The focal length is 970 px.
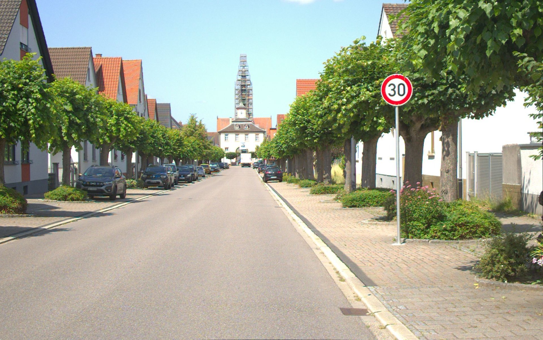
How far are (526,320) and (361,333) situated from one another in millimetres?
1725

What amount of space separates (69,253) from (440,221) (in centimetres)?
708

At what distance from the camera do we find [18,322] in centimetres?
1011

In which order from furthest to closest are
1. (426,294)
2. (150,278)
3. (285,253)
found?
(285,253)
(150,278)
(426,294)

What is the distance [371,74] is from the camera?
24054 mm

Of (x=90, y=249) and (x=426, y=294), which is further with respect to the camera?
(x=90, y=249)

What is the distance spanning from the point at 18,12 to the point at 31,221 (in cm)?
1801

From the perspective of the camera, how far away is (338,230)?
79.2 ft

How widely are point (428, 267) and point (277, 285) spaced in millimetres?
2960

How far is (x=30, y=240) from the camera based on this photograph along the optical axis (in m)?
22.2

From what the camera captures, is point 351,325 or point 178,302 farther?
point 178,302

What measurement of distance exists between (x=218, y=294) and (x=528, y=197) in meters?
15.7

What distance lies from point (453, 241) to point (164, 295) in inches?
317

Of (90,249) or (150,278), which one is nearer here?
(150,278)

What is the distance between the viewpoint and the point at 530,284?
1213cm

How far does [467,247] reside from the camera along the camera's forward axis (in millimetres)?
18201

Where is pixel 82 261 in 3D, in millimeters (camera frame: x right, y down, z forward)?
(-3190, 1608, 16475)

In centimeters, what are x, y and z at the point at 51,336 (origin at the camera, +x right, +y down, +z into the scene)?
(-203, 157, 904)

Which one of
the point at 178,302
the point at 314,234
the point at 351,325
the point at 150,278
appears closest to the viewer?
the point at 351,325

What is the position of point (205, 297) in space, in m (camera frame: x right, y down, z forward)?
(-0.78, 1.58, 11.78)

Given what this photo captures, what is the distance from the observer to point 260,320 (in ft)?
33.2

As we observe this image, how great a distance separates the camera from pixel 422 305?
11.2 metres

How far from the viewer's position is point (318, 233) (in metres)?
23.8
